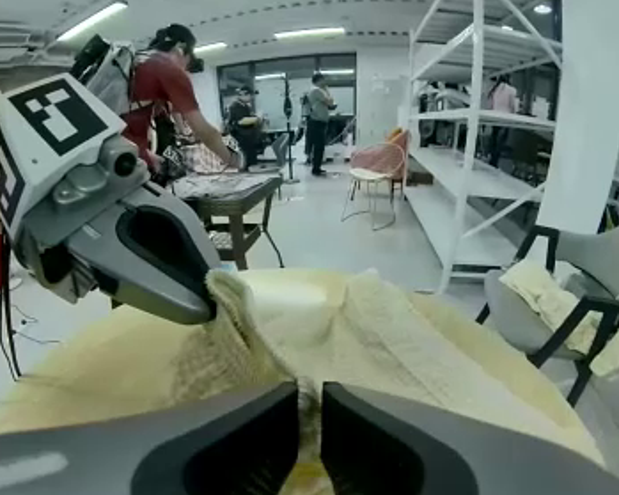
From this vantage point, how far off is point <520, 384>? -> 21.4 cm.
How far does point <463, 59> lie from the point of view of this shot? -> 147.8 cm.
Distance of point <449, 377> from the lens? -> 21.5 cm.
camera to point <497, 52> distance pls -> 119.4 cm.
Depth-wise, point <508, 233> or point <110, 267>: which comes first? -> Point <110, 267>.
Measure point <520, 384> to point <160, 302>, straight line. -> 33.4 cm.
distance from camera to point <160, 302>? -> 14.8 cm.
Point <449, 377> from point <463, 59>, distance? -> 212.5 cm.
